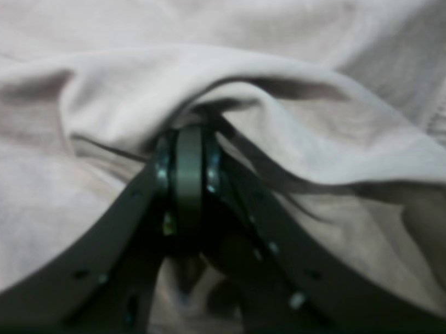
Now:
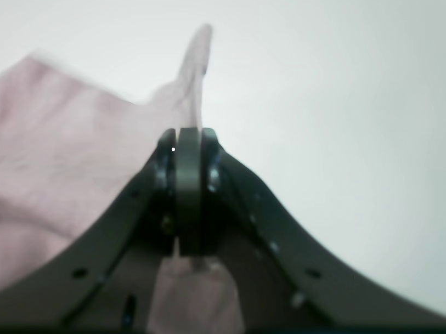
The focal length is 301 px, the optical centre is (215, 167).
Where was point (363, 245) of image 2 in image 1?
out of view
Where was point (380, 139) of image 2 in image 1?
out of view
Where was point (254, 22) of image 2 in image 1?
out of view
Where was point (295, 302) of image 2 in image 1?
on the gripper
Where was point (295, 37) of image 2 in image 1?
out of view
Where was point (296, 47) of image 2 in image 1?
out of view
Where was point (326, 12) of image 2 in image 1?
out of view
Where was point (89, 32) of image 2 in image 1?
out of view
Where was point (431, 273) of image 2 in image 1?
out of view
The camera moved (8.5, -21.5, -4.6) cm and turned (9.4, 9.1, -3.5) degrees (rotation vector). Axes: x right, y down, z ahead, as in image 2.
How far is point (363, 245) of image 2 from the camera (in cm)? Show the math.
In image 1: out of view, so can't triangulate
Estimated depth ≈ 20.6 cm
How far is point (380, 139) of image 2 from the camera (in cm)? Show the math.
In image 1: out of view, so can't triangulate
Estimated depth ≈ 21.9 cm
